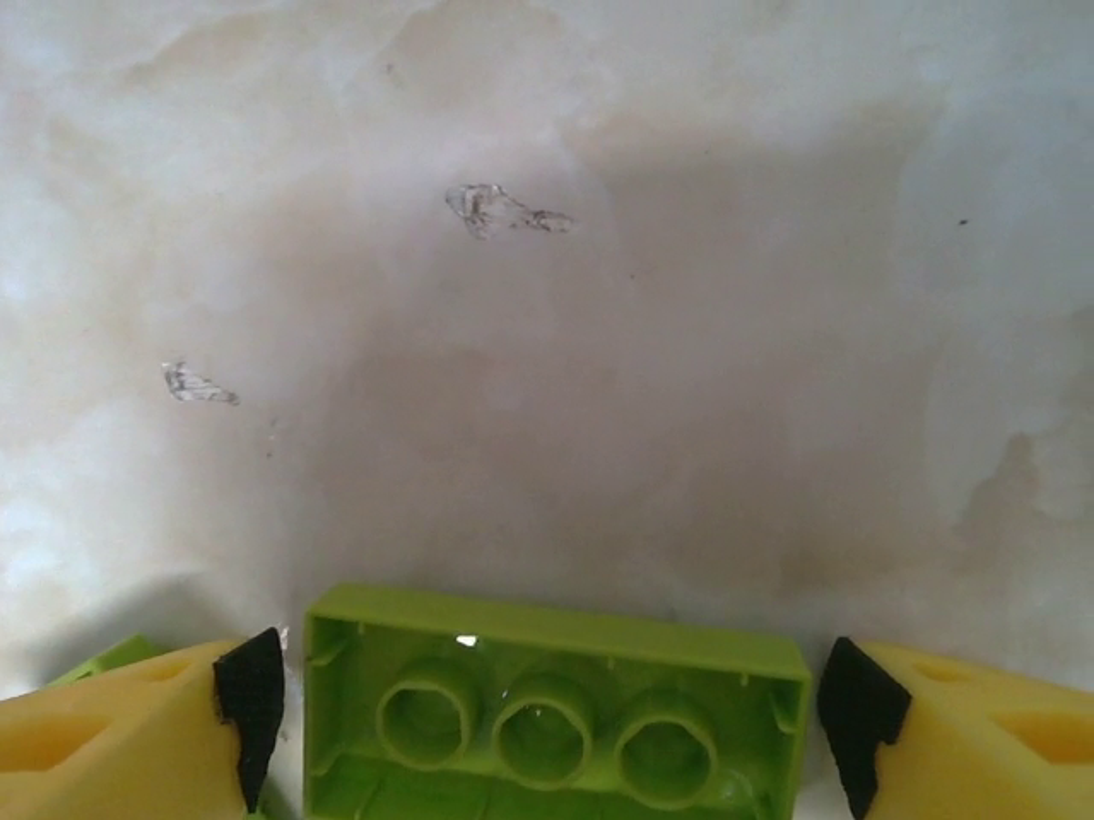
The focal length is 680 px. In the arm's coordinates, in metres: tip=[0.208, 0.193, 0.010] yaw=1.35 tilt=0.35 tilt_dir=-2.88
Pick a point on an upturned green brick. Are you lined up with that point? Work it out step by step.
Upturned green brick: pixel (513, 737)
Spot straight below the gripper: (551, 671)
Offset right in the picture ≈ -0.004 m
Offset up in the picture ≈ -0.008 m
Picture right, in the arm's axes = (cos(yaw), sin(yaw)) = (cos(1.35), sin(1.35)) = (0.219, 0.976)
Picture up, in the arm's axes = (-sin(yaw), cos(yaw)) = (-0.976, 0.219)
Move = offset right × picture right + offset up × picture up = -0.004 × (0.219, 0.976) + (-0.008) × (-0.976, 0.219) = (0.007, -0.006) m
Target = tip + move = (0.208, 0.193) + (0.007, -0.006) = (0.215, 0.187) m
Distance to move = √(0.007² + (-0.006)²) = 0.009 m
Lined up (within 0.02 m)? 0.009 < 0.02, so yes
